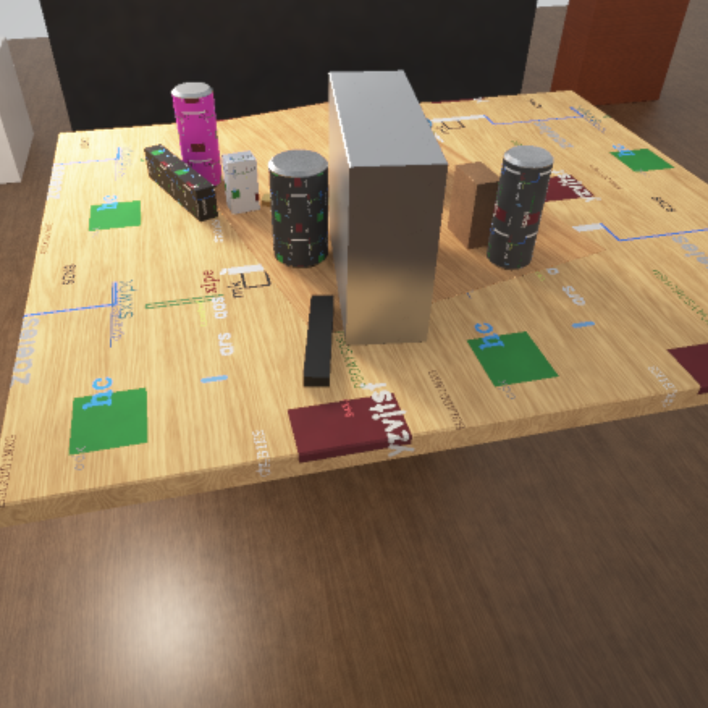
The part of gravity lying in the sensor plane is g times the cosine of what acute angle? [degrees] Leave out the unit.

40

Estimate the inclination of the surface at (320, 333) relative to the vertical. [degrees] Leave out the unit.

90

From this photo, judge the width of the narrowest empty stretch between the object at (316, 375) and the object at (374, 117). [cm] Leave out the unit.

0.7

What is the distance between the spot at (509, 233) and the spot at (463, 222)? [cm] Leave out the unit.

8.0

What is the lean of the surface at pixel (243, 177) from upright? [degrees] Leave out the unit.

0

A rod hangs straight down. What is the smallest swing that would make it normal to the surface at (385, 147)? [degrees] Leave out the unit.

0

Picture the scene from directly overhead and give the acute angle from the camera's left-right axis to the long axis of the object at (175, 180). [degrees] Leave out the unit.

53

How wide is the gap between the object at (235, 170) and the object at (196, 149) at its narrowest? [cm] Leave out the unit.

5.4

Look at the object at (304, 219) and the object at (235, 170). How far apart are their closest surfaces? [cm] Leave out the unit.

9.7

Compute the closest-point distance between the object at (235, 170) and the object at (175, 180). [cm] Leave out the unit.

1.9

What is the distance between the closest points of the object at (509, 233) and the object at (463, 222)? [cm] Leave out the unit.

1.0

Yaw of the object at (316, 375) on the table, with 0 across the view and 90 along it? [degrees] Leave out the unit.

89

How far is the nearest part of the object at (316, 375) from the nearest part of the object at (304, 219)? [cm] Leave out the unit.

6.9

